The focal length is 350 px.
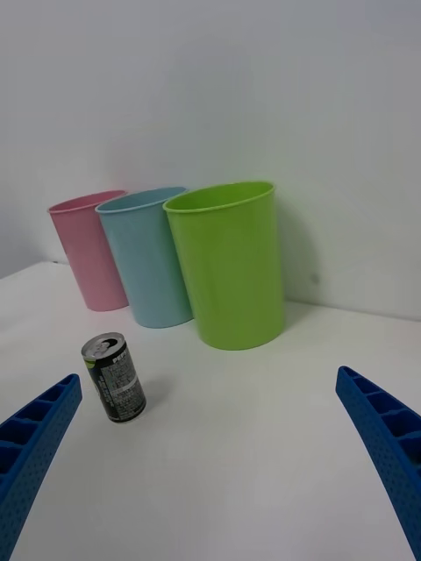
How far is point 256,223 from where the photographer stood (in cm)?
45.1

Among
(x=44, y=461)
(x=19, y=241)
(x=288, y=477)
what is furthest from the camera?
(x=19, y=241)

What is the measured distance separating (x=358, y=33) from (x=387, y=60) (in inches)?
1.88

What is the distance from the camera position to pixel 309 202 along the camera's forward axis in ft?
1.742

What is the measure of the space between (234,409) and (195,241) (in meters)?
0.219

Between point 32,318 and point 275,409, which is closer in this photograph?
point 275,409

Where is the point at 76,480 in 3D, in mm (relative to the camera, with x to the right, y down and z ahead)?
(-140, 212, 366)

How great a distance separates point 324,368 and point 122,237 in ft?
1.175

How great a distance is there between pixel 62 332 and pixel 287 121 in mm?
549

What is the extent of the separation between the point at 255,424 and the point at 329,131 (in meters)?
0.395

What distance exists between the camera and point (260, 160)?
1.793 ft

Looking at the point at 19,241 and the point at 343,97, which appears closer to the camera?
the point at 343,97

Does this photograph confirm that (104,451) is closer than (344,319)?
Yes

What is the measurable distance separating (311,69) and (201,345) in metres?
0.422

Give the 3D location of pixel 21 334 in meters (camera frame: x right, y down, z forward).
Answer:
(-0.379, 0.105, 0.701)

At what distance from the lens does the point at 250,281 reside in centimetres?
47.8

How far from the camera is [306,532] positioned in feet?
0.922

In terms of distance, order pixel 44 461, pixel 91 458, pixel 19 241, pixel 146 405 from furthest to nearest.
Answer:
pixel 19 241 → pixel 146 405 → pixel 91 458 → pixel 44 461

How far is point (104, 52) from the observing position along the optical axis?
0.628 metres

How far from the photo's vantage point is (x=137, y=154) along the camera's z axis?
69.4 cm

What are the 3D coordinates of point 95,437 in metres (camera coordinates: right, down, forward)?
(-0.136, 0.188, 0.416)

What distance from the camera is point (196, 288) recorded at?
0.506 meters

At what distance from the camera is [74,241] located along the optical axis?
65.6 centimetres
